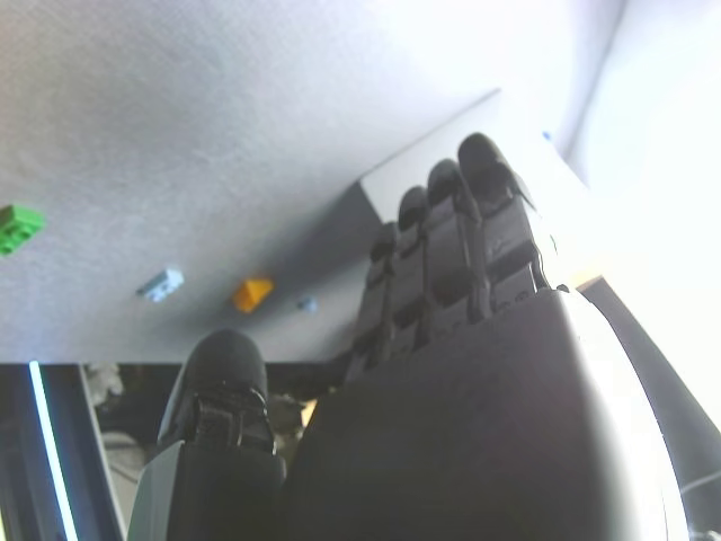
Q1. Identify whichever of the surface at (294,276) and the surface at (19,129) lies farther from the camera.
A1. the surface at (294,276)

Q2. Identify whichever of the surface at (658,34) and the surface at (86,216) lies farther from the camera.
A2. the surface at (658,34)

Q3. The surface at (330,197) nearer to the lens than the surface at (274,147)? Reply YES or NO.
A3. NO

Q4. If I'm looking through this camera, how far away is the surface at (38,185)? [centimeters]
A4. 19.4 cm

Q5. If I drew a straight line from the surface at (19,129) to the surface at (330,197), how long would it be? [centimeters]
A5. 20.4 cm

Q6. Give an estimate of the distance between the surface at (86,216) and the surface at (658,34). [centimeters]
A6. 43.2 cm

Q7. How far off is the surface at (274,147) from the surface at (38,185)? [centimeters]
A7. 13.0 cm

